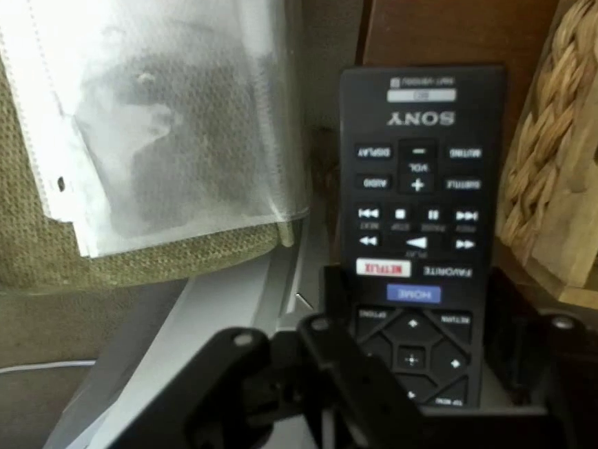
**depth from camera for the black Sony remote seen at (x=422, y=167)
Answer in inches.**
5.5 in

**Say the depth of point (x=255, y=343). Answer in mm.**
116 mm

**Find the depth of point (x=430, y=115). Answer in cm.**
13.5 cm

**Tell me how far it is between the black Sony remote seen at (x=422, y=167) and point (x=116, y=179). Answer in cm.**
14.7 cm

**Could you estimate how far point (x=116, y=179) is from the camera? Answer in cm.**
22.9 cm

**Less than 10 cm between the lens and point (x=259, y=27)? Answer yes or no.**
No

